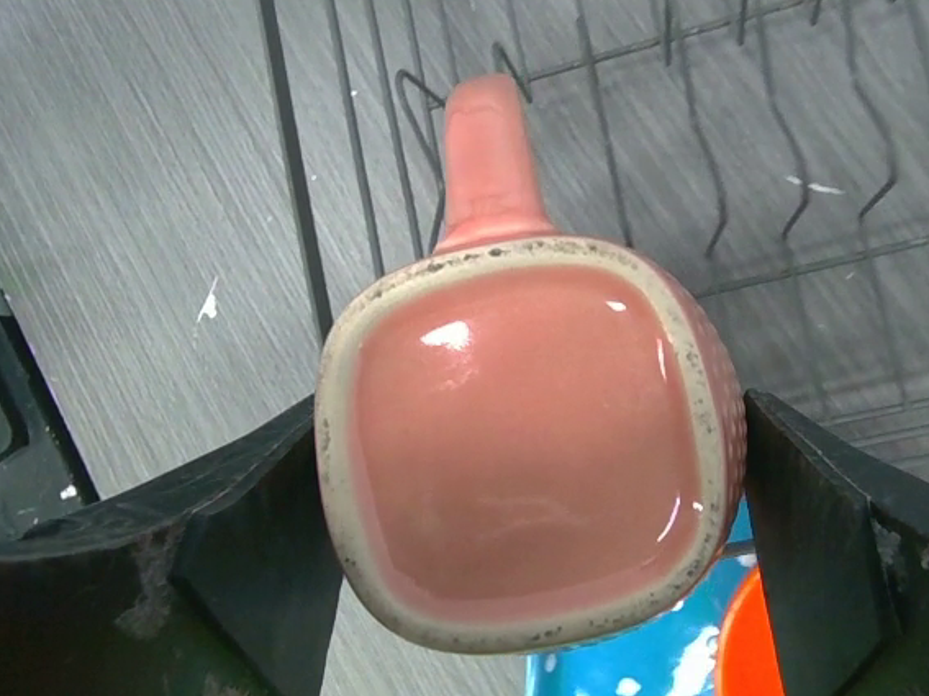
1. Is the pinkish-tan mug located at (531, 424) too wide for fingers limited to a 9 centimetres opening?
nope
2. Getting the pinkish-tan mug located at (531, 424) to the orange bowl located at (739, 634) means moving it which way on screen, right or left?
right
3. Could you work out how the blue white-dotted scalloped plate located at (643, 670) must move to reach the orange bowl located at (739, 634), in terms of the camera's left/right, up/down and forward/back? In centimeters, please.
right by 2.6, up by 4.3, back by 6.1
4. To end up at the dish rack located at (792, 135), should the pinkish-tan mug located at (531, 424) be nudged left or right?
right
5. With the pinkish-tan mug located at (531, 424) as the reference, is the blue white-dotted scalloped plate located at (643, 670) down or up on screen?
down
6. In the image, to move the dish rack located at (792, 135) to the blue white-dotted scalloped plate located at (643, 670), is the direction down or up?
down
